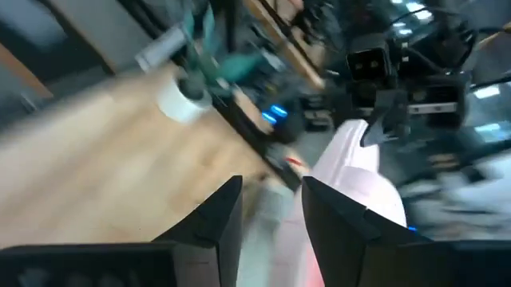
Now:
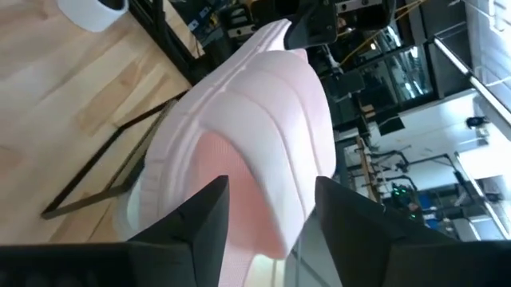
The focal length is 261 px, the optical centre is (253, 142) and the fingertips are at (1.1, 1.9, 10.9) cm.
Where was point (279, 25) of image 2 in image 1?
[358, 129]
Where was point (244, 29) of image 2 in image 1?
[320, 113]
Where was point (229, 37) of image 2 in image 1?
[306, 117]
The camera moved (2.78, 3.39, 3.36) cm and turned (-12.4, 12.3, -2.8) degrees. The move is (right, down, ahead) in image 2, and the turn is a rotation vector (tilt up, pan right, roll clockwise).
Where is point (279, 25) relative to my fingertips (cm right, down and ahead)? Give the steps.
In image 1: (358, 129)
Lens distortion: small
With the camera's turn undone = (358, 129) rotated by (12.4, -12.3, 2.8) degrees = (301, 77)
Disparity in y = 77 - 25 = 52 px
Pixels from centre = 77 - 142 = -65 px
Depth = (focal length × move down - pixels from centre × move ahead) / disparity = (261 × 3.39 - (-65) × 3.36) / 52 = (884.79 - (-218.4)) / 52 = 1103.19 / 52 = 21.2 cm
Right of the camera = (x - centre x) × depth / focal length = (279 - 253) × 21.2 / 261 = 2.1 cm
Down from the camera = (y - centre y) × depth / focal length = (25 - 142) × 21.2 / 261 = -9.5 cm
From the fingertips = (right, down, depth) - fingertips = (2.1, -9.5, 21.2) - (1.1, 1.9, 10.9) = (1.0, -11.4, 10.3) cm
Between the fingers? no
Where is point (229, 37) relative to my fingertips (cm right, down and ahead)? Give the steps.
In image 1: (306, 117)
Lens distortion: small
With the camera's turn undone = (306, 117) rotated by (12.4, -12.3, 2.8) degrees = (253, 60)
Disparity in x = 253 - 229 = 24 px
Pixels from centre = 253 - 253 = 0 px
Depth = (focal length × move right - pixels from centre × move ahead) / disparity = (261 × 2.78 - 0 × 3.36) / 24 = (725.58 - 0) / 24 = 725.58 / 24 = 30.2 cm
Right of the camera ≈ -2.8 cm
Down from the camera ≈ -12.3 cm
From the fingertips = (right, down, depth) - fingertips = (-2.8, -12.3, 30.2) - (1.1, 1.9, 10.9) = (-3.9, -14.2, 19.3) cm
Between the fingers? no
